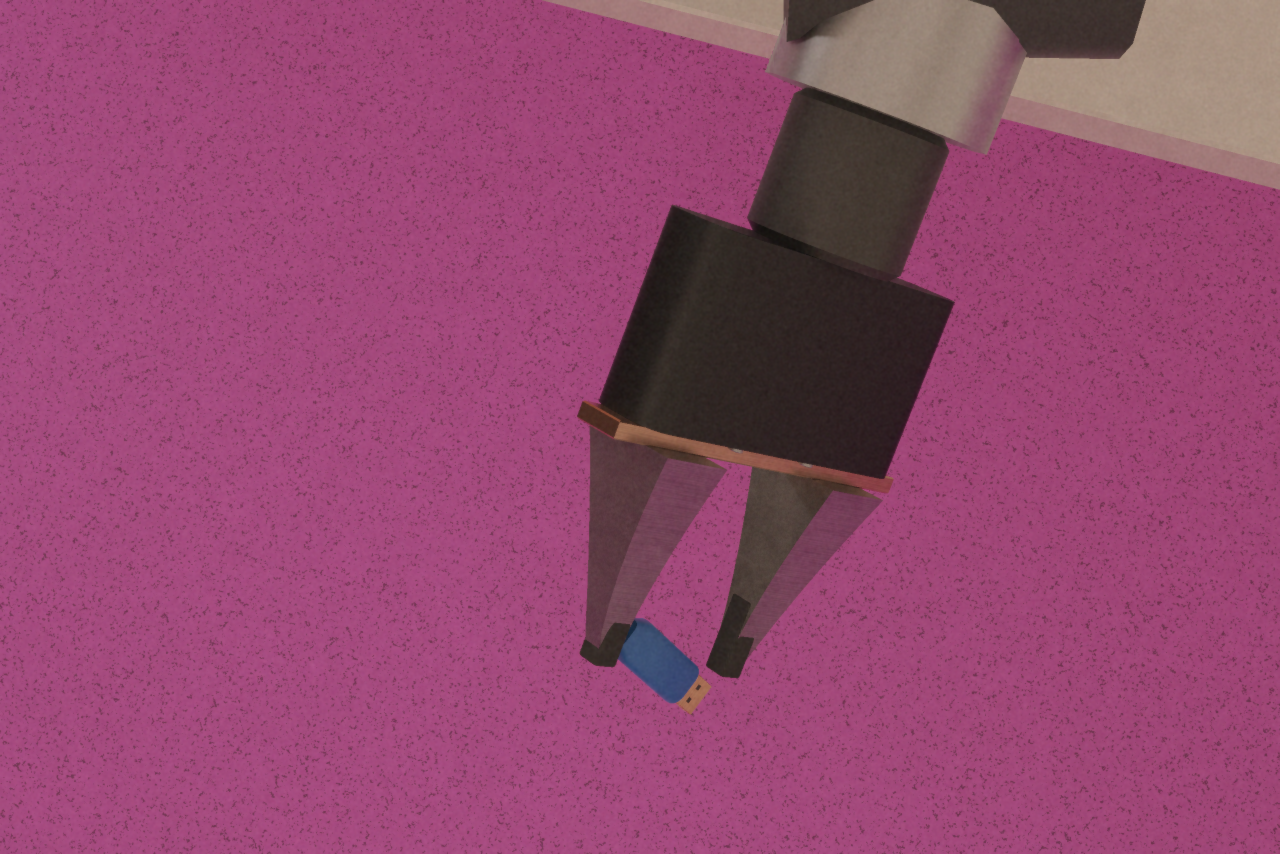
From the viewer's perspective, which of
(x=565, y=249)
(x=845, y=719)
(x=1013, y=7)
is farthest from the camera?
(x=565, y=249)

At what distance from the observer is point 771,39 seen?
0.920 metres

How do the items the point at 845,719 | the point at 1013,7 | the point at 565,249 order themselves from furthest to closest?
1. the point at 565,249
2. the point at 845,719
3. the point at 1013,7

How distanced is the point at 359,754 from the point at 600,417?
1.104 m

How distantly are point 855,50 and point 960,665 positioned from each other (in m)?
1.116

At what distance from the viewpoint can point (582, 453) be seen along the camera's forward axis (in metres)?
1.707

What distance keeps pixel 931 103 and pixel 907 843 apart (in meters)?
1.114

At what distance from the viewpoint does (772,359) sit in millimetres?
620

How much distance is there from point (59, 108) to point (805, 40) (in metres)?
1.332

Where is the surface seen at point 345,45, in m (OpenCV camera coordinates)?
(-0.263, -0.341, 1.807)

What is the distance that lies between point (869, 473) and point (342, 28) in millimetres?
1248

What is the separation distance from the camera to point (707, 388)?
0.606 meters

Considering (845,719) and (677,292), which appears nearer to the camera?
(677,292)

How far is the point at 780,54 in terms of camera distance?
2.028 ft

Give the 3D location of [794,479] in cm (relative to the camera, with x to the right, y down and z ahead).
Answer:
(5.1, 1.7, 66.7)

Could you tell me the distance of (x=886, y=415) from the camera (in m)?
0.665

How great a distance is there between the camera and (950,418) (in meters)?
1.703

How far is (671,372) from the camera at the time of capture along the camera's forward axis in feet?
1.962

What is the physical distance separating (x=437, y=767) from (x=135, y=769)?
0.814ft

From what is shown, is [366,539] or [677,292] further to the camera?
[366,539]

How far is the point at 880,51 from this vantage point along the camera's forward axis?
595mm

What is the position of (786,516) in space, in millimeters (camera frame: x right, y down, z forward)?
(48, 30, 667)

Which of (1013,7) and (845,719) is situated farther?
(845,719)
